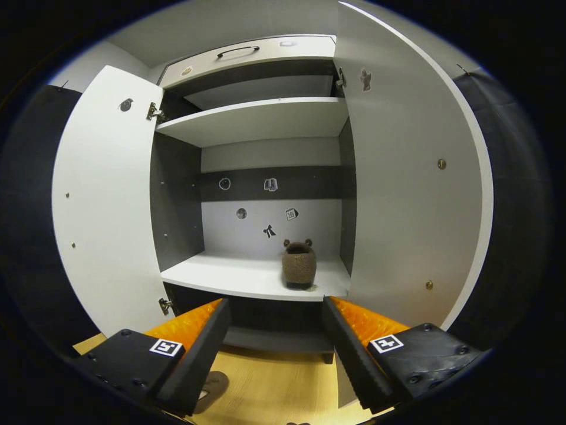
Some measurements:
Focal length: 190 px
closest to cam between the shoe cabinet at (257, 121) and the surface at (134, 137)?
The surface at (134, 137)

Tell me if the surface at (276, 247) is nearer to the camera than 140cm.
Yes

At what distance from the camera does the surface at (141, 153) appear?
33.1cm

Please identify which of the surface at (263, 280) and the surface at (269, 196) is nearest the camera.
The surface at (263, 280)

How far back from the lens is the surface at (296, 352)?
32.4cm

How far is the surface at (158, 178) from me, looking through this camera?
41.0cm

Estimate the true distance between the surface at (158, 178) and the shoe cabinet at (257, 121).
31.2cm

